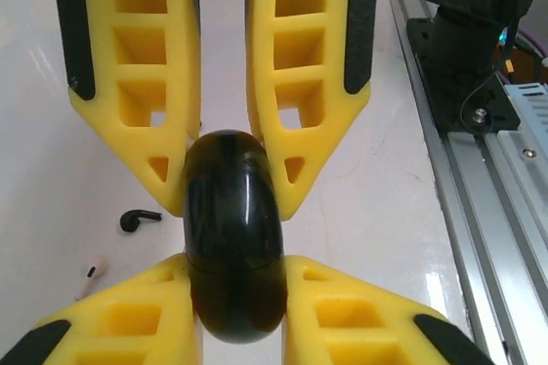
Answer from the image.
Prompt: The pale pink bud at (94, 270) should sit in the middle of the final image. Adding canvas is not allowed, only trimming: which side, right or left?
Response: Right

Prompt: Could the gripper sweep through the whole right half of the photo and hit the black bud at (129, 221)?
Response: No

